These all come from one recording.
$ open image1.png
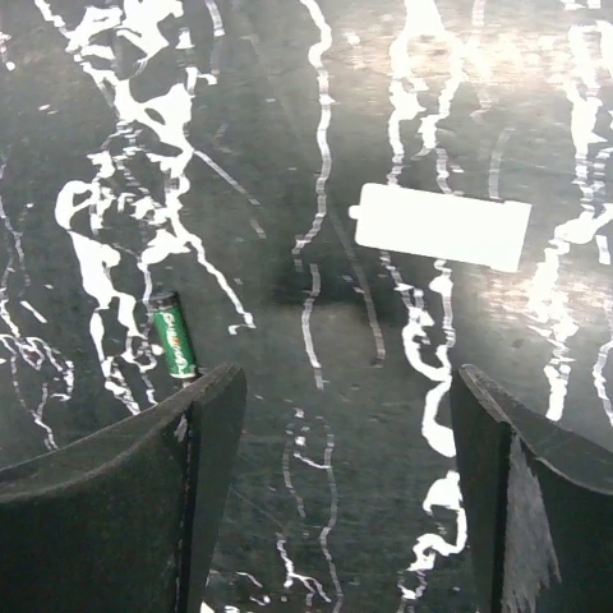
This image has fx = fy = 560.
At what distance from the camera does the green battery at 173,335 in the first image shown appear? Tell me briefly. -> The green battery at 173,335 in the first image shown sits about 23.1 cm away.
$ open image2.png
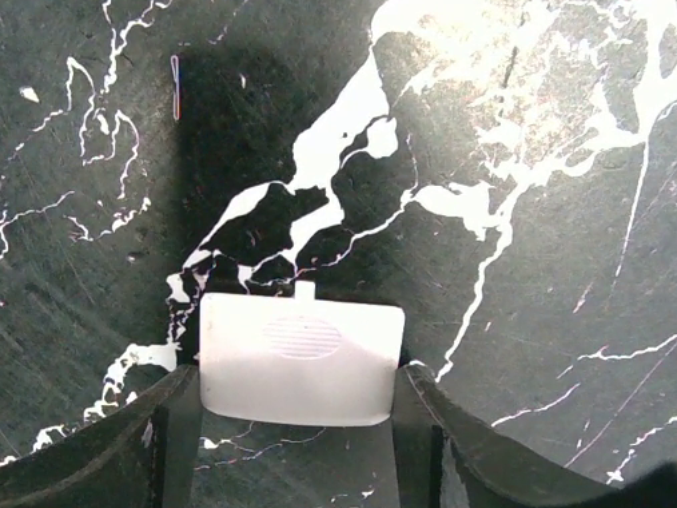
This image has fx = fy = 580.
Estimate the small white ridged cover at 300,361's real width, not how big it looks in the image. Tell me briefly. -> Approximately 4.9 cm.
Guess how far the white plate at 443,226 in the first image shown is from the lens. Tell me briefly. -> About 21.4 cm from the camera.
